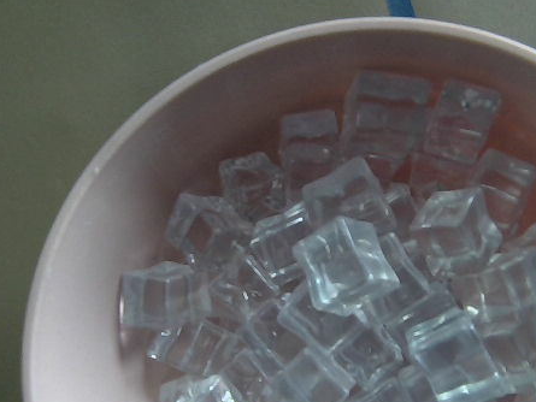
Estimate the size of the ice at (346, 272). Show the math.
Real size ≈ 2.8 cm
Edges: (324, 225), (361, 304)
Size in the image = √((361 - 324)² + (304 - 225)²) = 87 px
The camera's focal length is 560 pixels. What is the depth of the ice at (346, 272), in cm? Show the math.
Distance from the camera = focal length × real size / size in the image = 560 × 2.8 / 87 = 18.0 cm
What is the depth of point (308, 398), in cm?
19.6
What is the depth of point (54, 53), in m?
0.249
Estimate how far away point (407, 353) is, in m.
0.188
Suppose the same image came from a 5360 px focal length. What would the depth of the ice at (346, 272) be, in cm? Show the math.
Distance from the camera = focal length × real size / size in the image = 5360 × 2.8 / 87 = 172.5 cm
